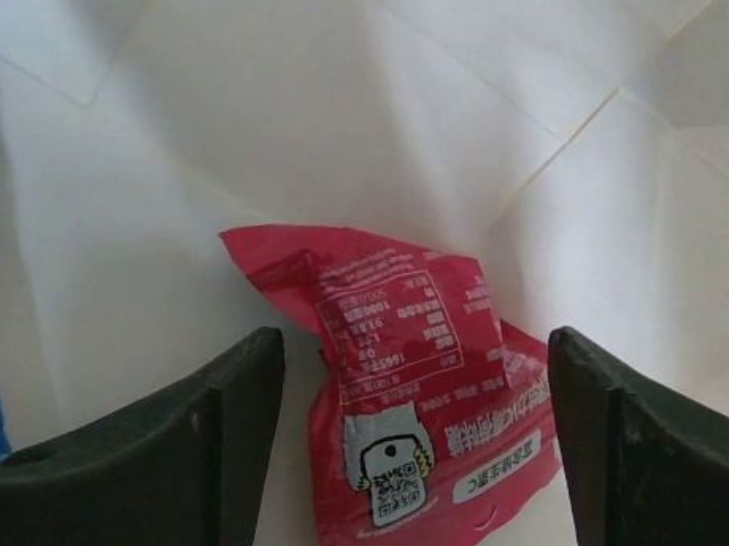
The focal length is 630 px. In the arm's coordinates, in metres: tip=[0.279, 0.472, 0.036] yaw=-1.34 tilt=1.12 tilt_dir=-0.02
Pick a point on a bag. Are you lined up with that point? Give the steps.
Bag: pixel (432, 421)
Where the gripper would land, going straight down: (415, 341)
Offset right in the image: about 0.004 m
Offset up in the image: about -0.018 m
Image right, in the arm's axes = (cos(yaw), sin(yaw)) = (cos(-1.34), sin(-1.34)) = (0.229, -0.973)
Image up, in the arm's axes = (-sin(yaw), cos(yaw)) = (0.973, 0.229)
Move = offset right * image right + offset up * image up = 0.004 * (0.229, -0.973) + (-0.018) * (0.973, 0.229) = (-0.017, -0.008) m
Target = tip + move = (0.279, 0.472) + (-0.017, -0.008) = (0.262, 0.464) m
Length of the move = sqrt((-0.017)^2 + (-0.008)^2) = 0.019 m
Lined up (within 0.02 m)? 0.019 < 0.02, so yes
